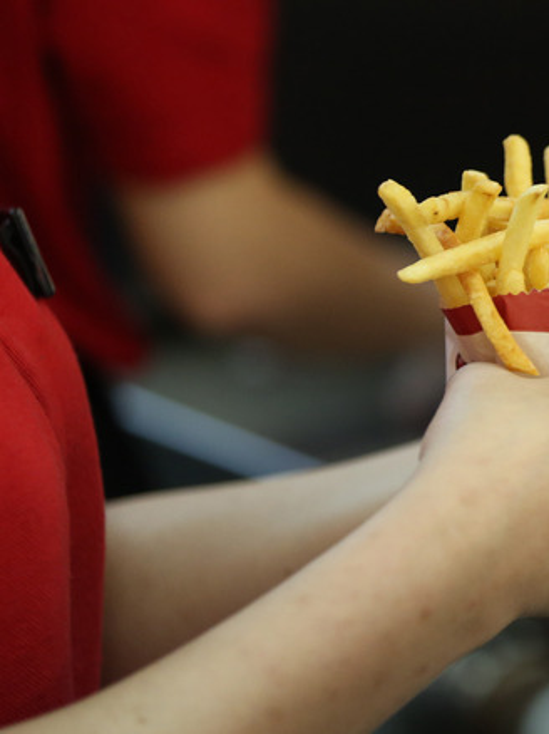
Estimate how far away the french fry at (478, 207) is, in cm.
109.1
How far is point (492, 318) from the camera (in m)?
1.08
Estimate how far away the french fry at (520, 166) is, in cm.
112.9
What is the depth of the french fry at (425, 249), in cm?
108.1
